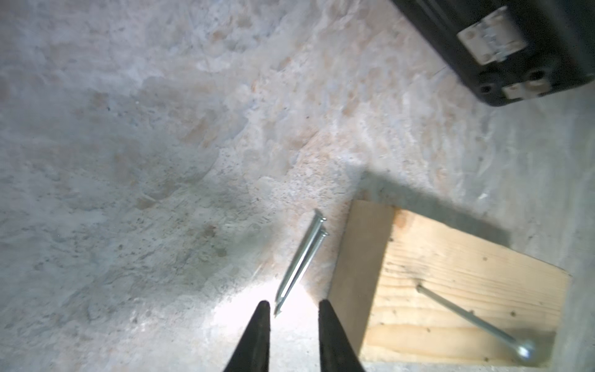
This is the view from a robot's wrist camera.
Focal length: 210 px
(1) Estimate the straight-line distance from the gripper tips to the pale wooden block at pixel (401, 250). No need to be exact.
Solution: 65 millimeters
